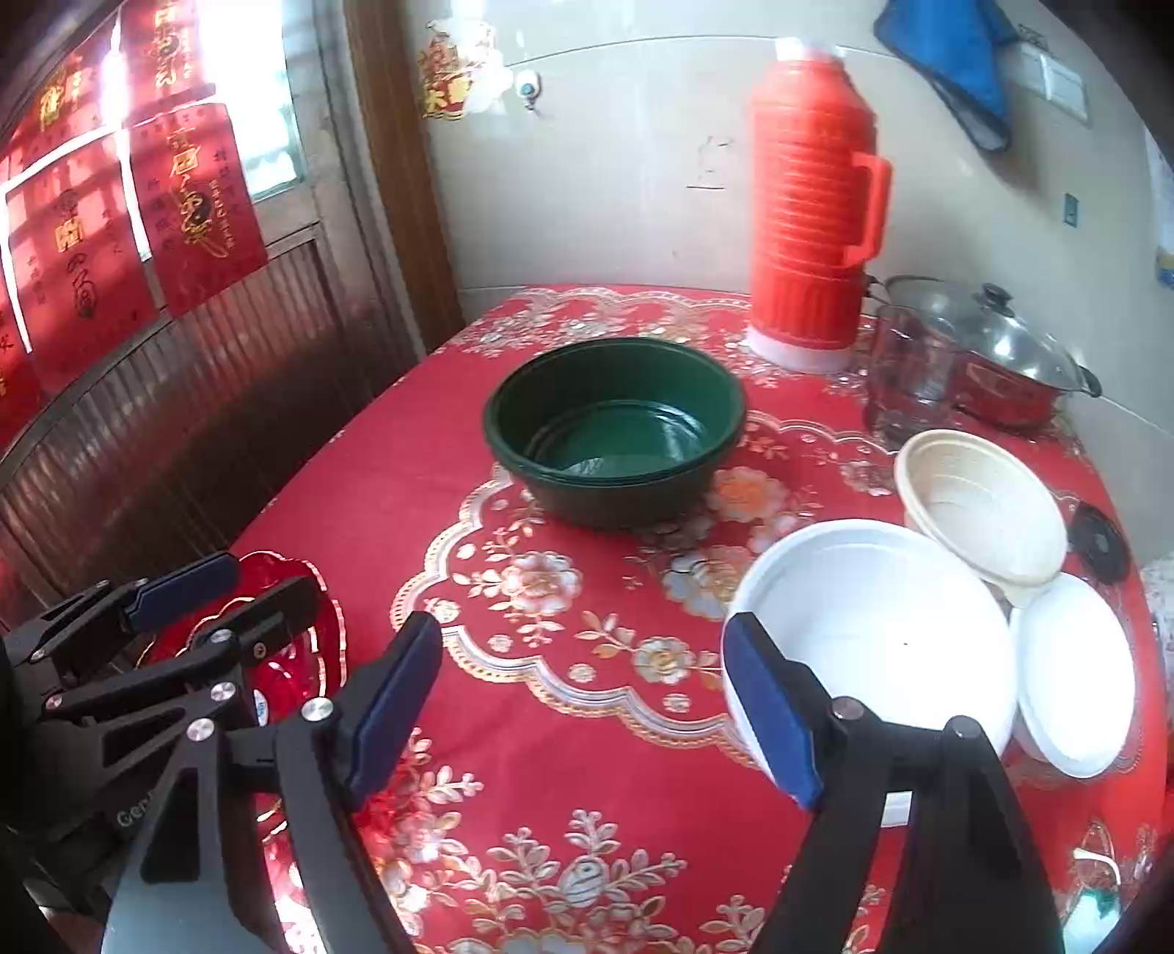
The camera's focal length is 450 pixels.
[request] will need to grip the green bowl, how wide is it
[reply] About 6.1 inches across.
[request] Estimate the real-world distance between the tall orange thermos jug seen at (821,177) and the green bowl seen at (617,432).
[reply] It's about 11.6 inches.
